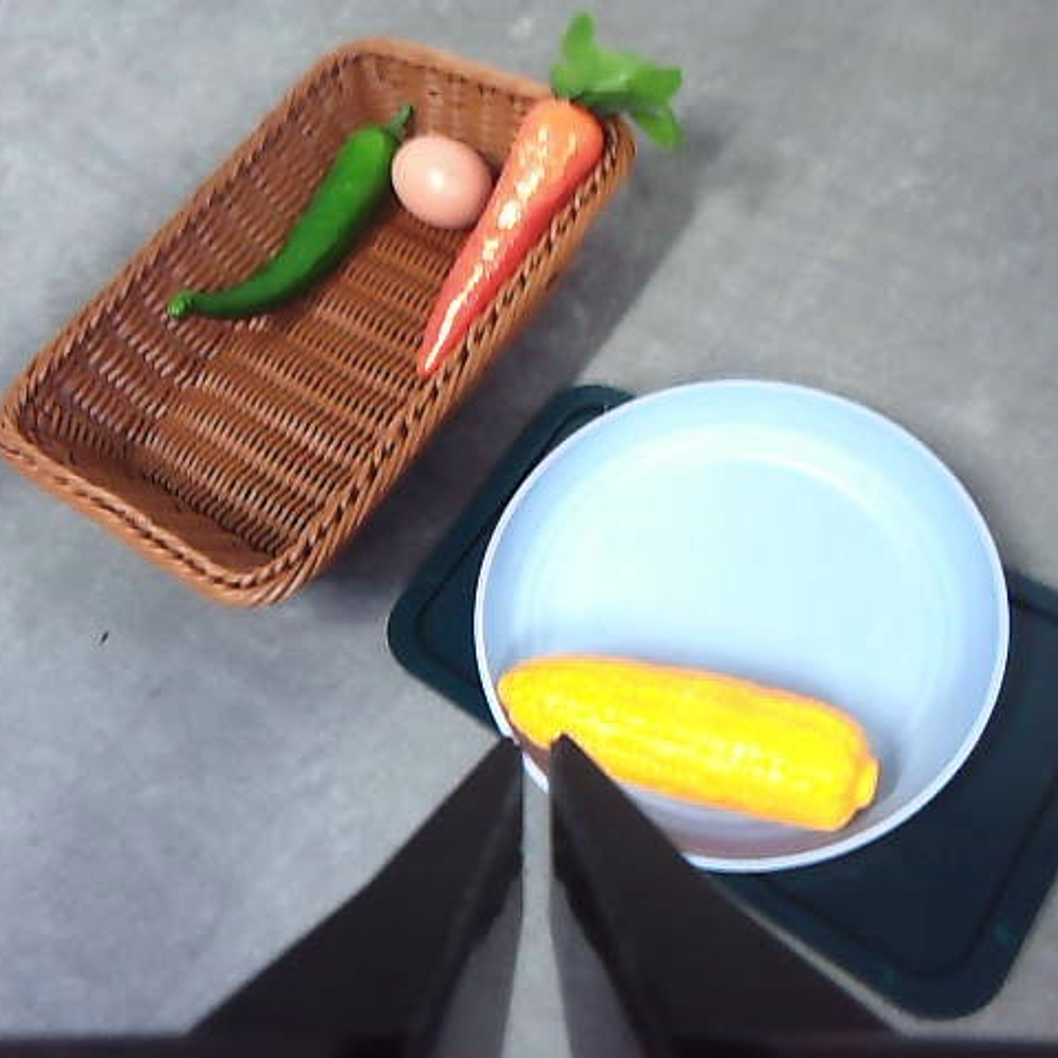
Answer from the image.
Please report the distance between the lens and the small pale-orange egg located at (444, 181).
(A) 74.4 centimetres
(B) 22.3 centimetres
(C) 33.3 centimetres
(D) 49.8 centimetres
D
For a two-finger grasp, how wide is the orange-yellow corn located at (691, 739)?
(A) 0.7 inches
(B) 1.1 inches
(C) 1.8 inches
C
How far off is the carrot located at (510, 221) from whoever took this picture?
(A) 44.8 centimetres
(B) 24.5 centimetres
A
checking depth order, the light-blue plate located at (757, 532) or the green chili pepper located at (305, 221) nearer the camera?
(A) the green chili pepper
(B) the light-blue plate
B
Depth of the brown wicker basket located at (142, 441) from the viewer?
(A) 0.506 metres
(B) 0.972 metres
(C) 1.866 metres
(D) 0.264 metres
A
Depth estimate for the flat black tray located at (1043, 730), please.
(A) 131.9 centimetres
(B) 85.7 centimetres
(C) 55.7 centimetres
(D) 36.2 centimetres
D
